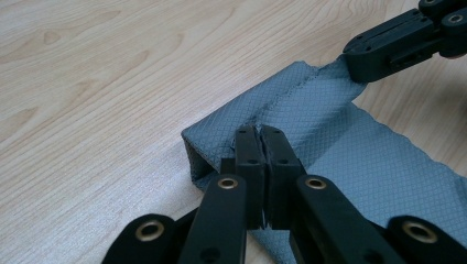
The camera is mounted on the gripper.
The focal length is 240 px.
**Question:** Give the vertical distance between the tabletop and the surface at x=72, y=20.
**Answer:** 0.0 cm

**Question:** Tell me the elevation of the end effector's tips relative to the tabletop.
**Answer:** 3.3 cm

